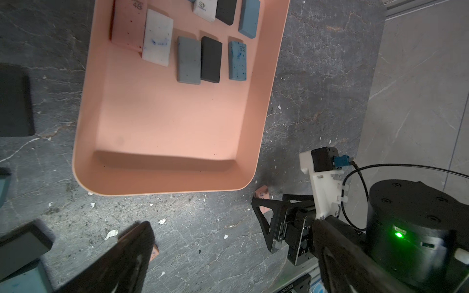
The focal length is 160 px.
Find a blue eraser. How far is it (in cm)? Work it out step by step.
Pixel: (237, 48)
Edges: (228, 61), (246, 60)
Apparent size = √((246 - 228)² + (61 - 60)²) = 18 px
True size ≈ 2.5 cm
Depth = focal length · true size / apparent size = 160 · 2.5 / 18 = 22.2 cm
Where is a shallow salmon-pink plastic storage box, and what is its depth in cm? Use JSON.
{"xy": [166, 135], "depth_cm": 19.0}
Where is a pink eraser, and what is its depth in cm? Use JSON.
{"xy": [129, 18], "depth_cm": 14.9}
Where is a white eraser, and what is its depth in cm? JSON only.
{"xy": [158, 26], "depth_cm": 16.1}
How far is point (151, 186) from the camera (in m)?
0.162
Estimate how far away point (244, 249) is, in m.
0.295
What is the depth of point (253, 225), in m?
0.297
